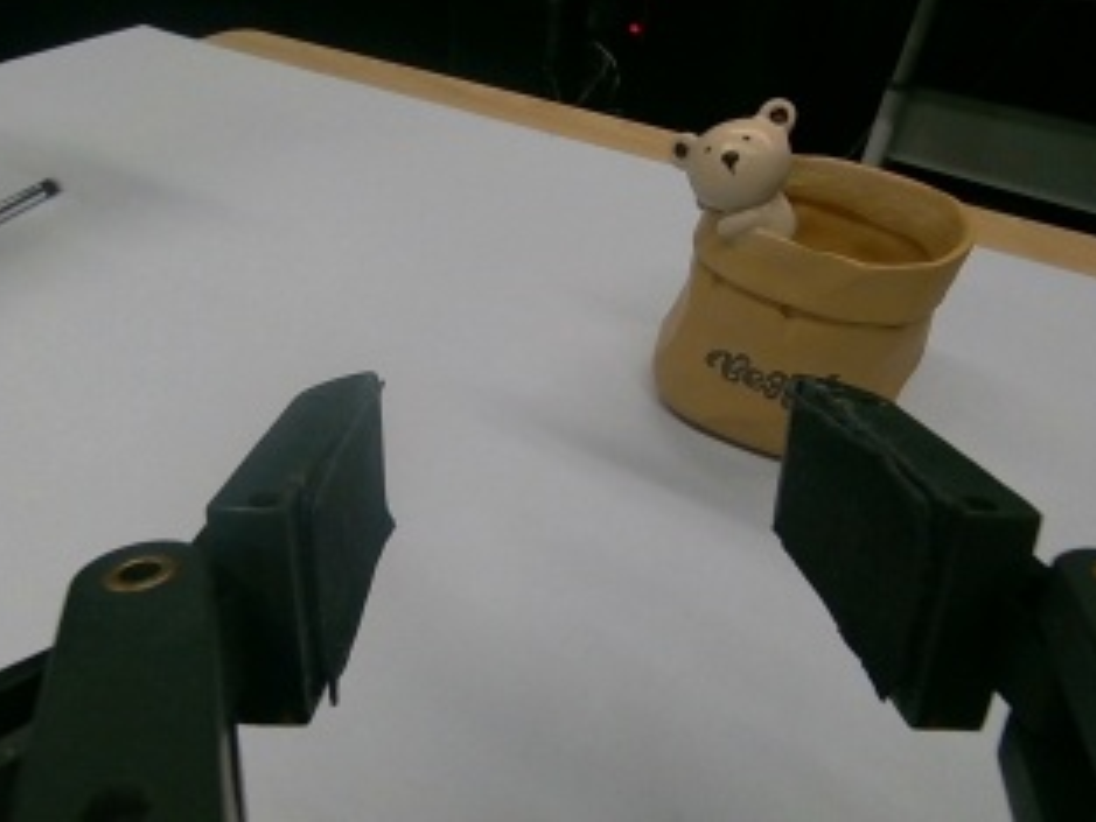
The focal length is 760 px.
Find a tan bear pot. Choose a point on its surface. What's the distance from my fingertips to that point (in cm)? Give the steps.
Where the fingertips would meet: at (576, 446), depth ≈ 11.2 cm
Tan bear pot: at (810, 306), depth ≈ 21.2 cm
Ahead = object depth − fingertip depth = 21.2 − 11.2 = 10.0 cm
Right of the fingertips ≈ 7.3 cm
Down from the fingertips ≈ -3.3 cm
Total distance = √(ahead² + right² + down²) = √(10.0² + 7.3² + (-3.3)²) = 12.8 cm
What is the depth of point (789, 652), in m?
0.20
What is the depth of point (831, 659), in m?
0.20
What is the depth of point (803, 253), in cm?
20.7
